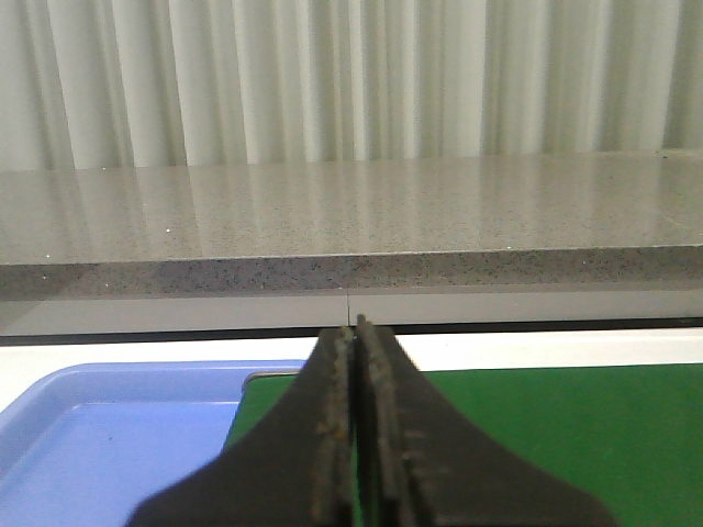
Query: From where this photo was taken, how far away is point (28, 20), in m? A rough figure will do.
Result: 1.05 metres
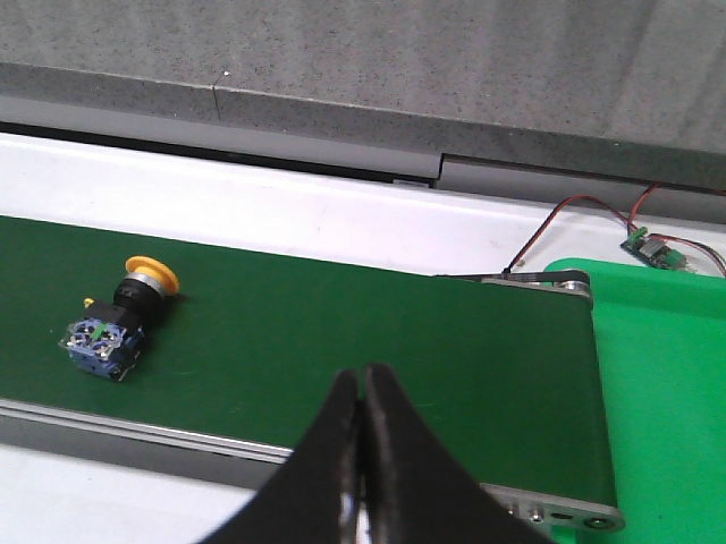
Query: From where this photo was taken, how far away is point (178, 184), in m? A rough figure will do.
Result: 0.57 metres
